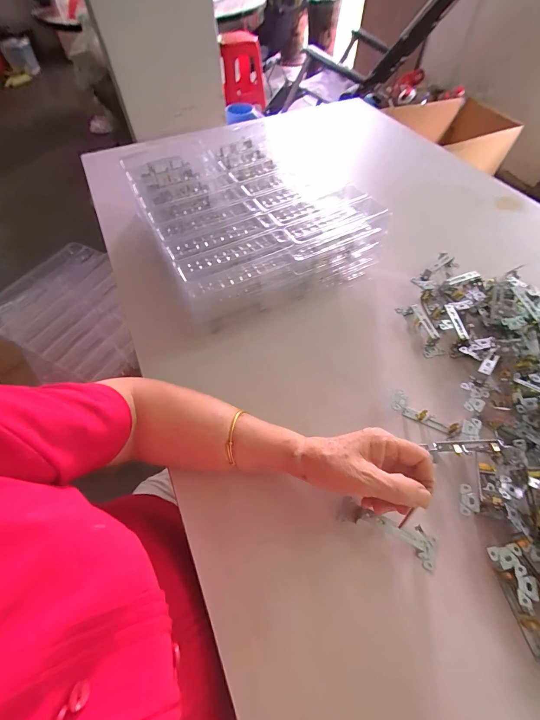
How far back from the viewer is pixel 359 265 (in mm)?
546

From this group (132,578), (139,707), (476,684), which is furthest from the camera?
(476,684)

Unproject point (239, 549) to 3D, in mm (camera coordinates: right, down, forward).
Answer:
(-35, 217, 349)

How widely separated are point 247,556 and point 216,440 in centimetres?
13.8

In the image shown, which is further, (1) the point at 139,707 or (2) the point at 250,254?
(2) the point at 250,254

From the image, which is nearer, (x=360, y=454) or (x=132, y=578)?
(x=132, y=578)

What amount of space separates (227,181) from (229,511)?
0.592 m

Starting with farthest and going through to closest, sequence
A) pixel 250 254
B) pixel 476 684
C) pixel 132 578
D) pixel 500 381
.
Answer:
pixel 250 254
pixel 500 381
pixel 476 684
pixel 132 578

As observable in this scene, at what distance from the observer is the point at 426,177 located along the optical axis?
2.527 feet

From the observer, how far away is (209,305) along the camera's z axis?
0.452 meters

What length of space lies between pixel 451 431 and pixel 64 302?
0.926 m

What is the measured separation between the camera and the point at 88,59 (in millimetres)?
1424

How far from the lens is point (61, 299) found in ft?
2.709

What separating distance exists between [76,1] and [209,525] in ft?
6.558

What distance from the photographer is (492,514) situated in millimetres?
346

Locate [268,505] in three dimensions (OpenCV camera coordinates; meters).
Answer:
(-0.002, 0.176, 0.369)

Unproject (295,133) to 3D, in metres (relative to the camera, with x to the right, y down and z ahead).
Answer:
(0.094, -0.828, 1.118)

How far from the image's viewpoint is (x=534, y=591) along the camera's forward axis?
0.956 ft

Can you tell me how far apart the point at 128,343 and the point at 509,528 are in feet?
2.474

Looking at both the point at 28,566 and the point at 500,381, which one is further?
the point at 500,381

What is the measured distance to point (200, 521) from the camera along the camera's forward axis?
360 millimetres

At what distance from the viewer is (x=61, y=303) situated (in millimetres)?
819

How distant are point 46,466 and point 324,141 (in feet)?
4.399
